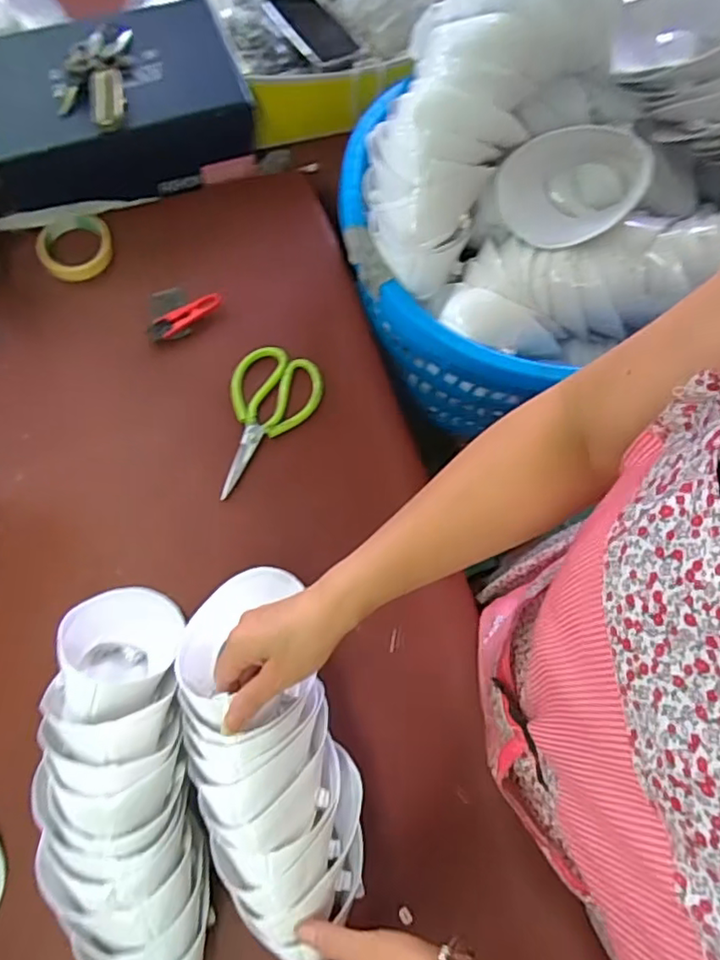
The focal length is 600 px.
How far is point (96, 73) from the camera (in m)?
0.723
